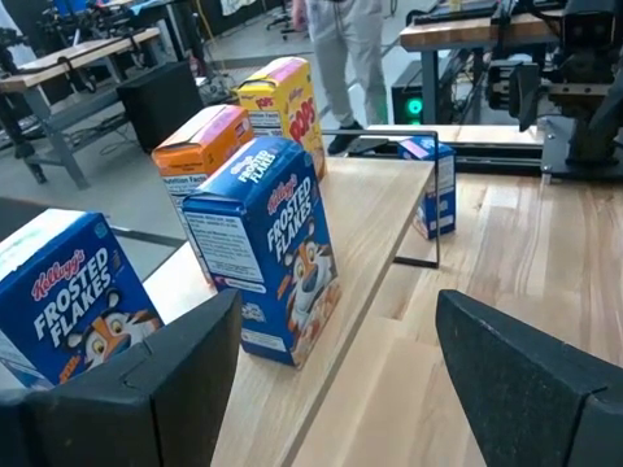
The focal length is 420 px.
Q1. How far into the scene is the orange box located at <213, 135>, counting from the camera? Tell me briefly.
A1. Roughly 0.282 m from the viewpoint.

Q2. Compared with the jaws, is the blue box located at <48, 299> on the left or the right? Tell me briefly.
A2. left

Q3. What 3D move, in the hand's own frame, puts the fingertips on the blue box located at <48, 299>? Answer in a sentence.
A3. Move the gripper 0.136 m to the left, 0.042 m down and 0.083 m forward.

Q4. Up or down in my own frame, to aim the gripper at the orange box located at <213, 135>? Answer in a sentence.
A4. Shift up.

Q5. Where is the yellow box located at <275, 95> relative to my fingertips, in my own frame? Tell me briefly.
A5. 0.037 m to the left, 0.047 m up and 0.279 m forward.

